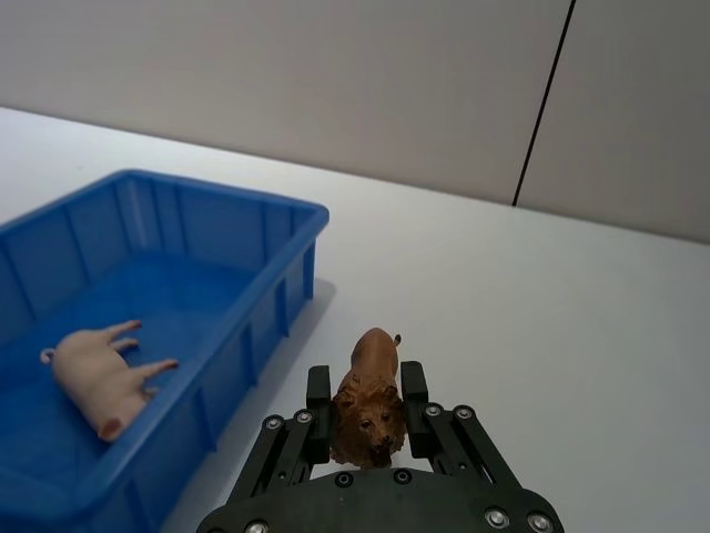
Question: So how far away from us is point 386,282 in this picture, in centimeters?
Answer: around 38.5 centimeters

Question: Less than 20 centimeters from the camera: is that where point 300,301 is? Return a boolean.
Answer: false

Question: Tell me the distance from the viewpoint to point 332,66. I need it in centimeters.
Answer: around 52.3 centimeters

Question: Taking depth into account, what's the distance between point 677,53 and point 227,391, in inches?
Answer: around 19.5 inches

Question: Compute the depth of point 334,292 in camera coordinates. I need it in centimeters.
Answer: around 36.7 centimeters

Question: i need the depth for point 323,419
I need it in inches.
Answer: around 5.9 inches

